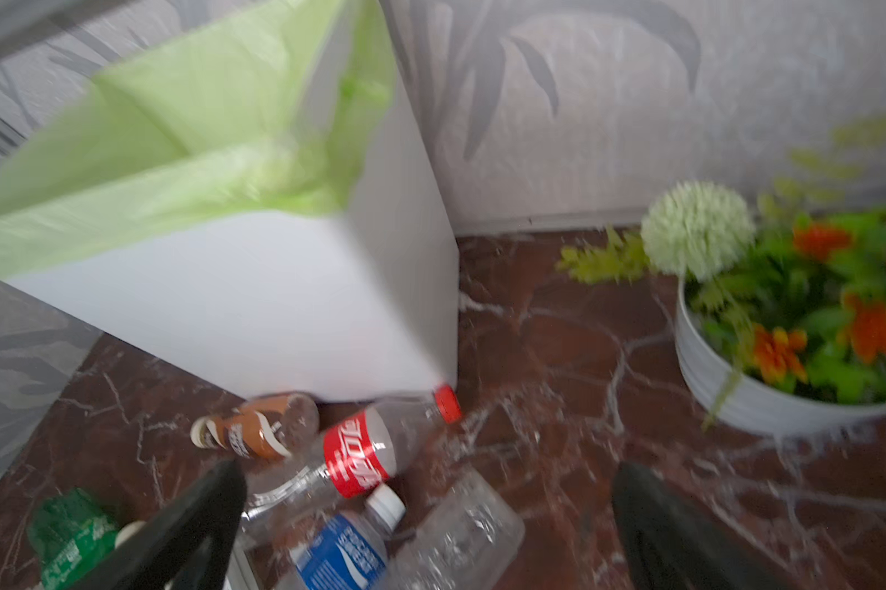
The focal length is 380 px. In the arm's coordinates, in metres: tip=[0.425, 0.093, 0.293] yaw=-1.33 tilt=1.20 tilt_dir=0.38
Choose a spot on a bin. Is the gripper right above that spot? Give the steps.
Bin: at (250, 297)
Going straight down, the gripper lands at: (540, 565)
Gap right in the picture ≈ -0.144 m
Gap up in the picture ≈ 0.129 m
Picture right, in the arm's axes = (cos(yaw), sin(yaw)) = (cos(-1.33), sin(-1.33)) = (0.238, -0.971)
Picture up, in the arm's axes = (-sin(yaw), cos(yaw)) = (0.971, 0.238)
Move = gap right × picture right + gap up × picture up = -0.144 × (0.238, -0.971) + 0.129 × (0.971, 0.238) = (0.091, 0.171) m
Goal = tip + move = (0.425, 0.093) + (0.091, 0.171) = (0.516, 0.264) m
Length of the move = √(0.091² + 0.171²) = 0.194 m
Lined up (within 0.02 m)? 0.194 ≥ 0.02, so no
